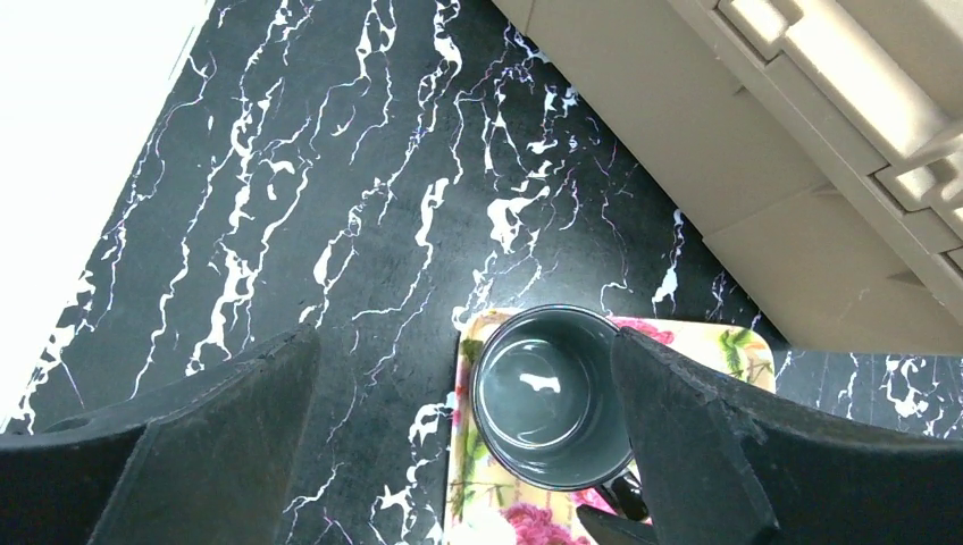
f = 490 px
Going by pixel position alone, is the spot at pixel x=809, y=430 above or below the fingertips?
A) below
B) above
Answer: A
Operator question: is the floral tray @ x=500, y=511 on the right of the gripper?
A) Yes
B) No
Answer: A
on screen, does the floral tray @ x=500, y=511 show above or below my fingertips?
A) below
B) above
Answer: A
